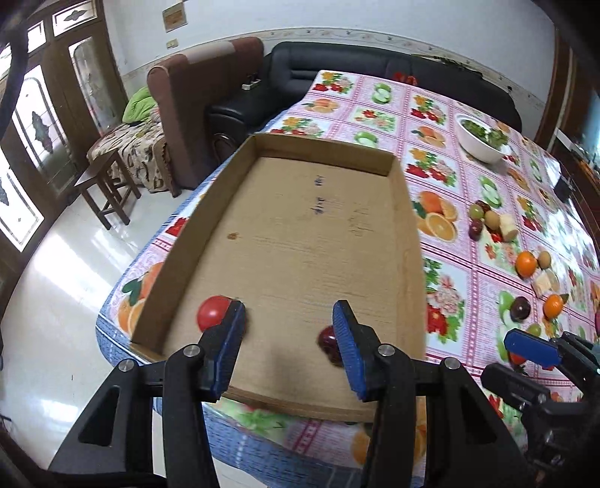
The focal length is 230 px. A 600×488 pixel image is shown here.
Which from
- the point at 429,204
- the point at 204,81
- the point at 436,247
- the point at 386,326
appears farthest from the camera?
the point at 204,81

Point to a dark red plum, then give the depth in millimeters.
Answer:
[328,342], 148 millimeters

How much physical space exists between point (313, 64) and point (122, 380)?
170.6 centimetres

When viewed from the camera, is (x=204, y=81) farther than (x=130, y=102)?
No

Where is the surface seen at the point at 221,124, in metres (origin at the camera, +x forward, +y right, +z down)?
(1.194, -0.398, -0.721)

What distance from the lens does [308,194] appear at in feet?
0.888

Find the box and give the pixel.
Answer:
[300,240]

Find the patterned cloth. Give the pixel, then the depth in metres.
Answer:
[441,112], 0.407 metres

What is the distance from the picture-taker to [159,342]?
16.2 cm

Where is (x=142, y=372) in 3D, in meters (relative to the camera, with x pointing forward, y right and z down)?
(0.065, -0.056, 0.048)

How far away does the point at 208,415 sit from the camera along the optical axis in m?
0.136

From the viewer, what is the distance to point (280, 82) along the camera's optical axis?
1300mm

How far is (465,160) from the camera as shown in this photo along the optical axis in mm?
330

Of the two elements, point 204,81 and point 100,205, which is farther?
point 100,205

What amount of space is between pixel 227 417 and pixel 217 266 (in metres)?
0.136

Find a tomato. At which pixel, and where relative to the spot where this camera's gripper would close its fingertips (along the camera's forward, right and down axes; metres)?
(211, 312), offset (0.026, -0.055, 0.013)

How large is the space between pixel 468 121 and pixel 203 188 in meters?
0.544

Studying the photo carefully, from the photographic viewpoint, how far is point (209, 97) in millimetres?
1138

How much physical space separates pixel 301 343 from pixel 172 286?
0.392 ft

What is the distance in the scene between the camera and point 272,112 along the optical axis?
1270 millimetres

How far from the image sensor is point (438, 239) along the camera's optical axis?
0.232 metres
